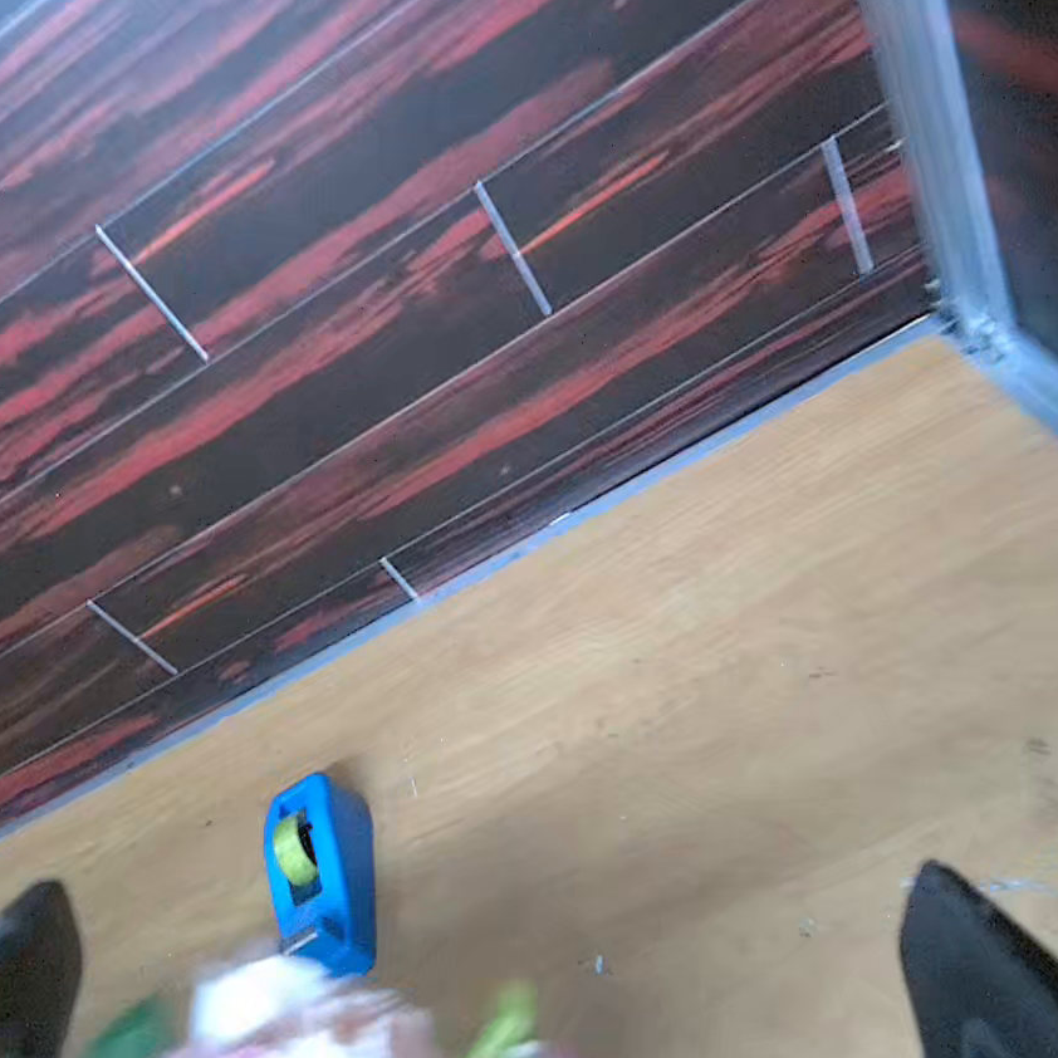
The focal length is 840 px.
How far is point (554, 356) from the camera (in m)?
0.635
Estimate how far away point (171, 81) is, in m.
0.512
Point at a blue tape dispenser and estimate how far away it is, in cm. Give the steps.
Position in the image: (319, 824)
Endpoints: (269, 877), (374, 873)
Span in pixels = sqrt((374 - 269)**2 + (877 - 873)**2) = 105 px
Physical span ~ 6.6 cm
Distance from the camera = focal length * physical span / span in pixels = 840 * 6.6 / 105 = 52.8 cm
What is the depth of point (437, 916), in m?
0.516
